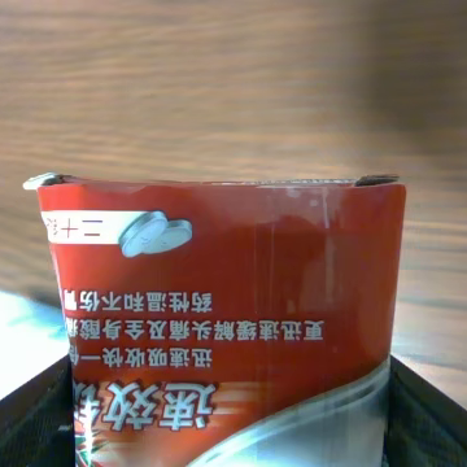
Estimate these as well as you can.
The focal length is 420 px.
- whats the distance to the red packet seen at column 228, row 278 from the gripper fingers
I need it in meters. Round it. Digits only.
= 0.04
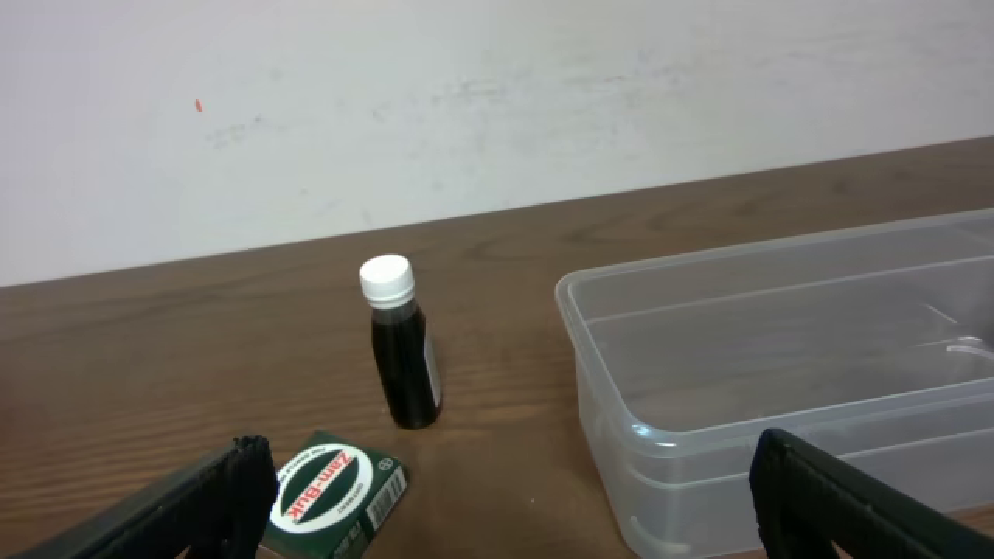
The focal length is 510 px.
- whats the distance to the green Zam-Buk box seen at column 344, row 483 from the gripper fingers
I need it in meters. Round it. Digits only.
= 0.22
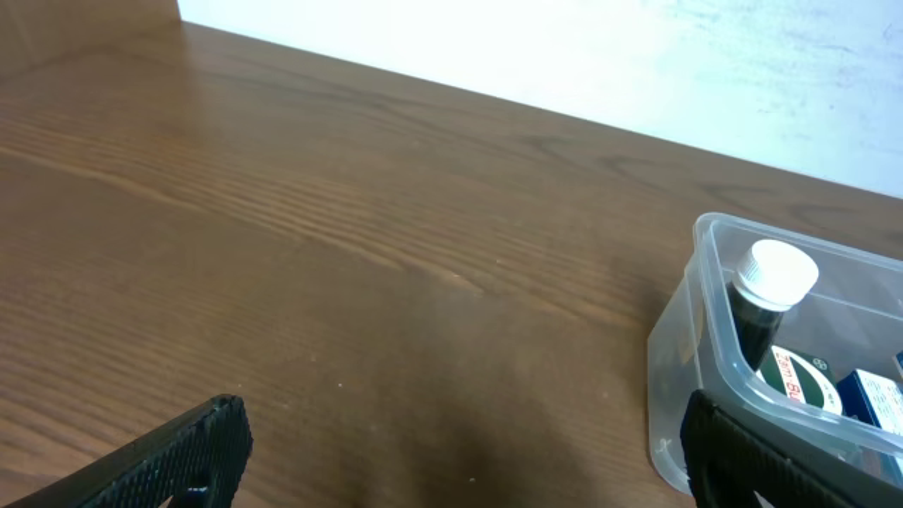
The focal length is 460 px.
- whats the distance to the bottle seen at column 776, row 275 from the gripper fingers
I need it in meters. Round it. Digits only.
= 0.19
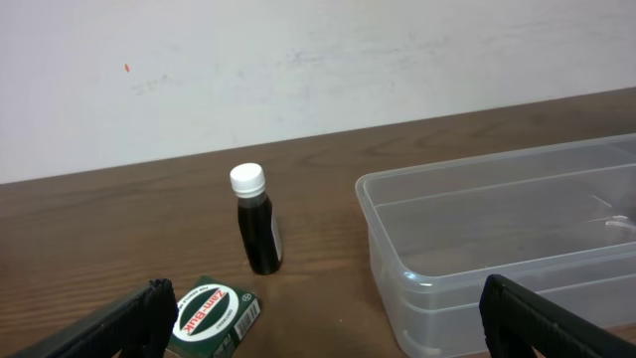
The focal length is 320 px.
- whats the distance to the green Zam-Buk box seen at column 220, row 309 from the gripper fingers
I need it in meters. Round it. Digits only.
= 0.22
